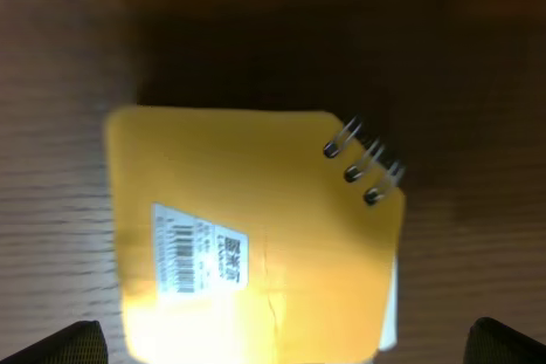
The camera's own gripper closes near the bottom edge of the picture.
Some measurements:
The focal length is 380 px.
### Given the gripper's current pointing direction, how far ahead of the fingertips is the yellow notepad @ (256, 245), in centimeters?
1.9 centimeters more.

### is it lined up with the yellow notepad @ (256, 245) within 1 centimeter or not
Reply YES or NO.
NO

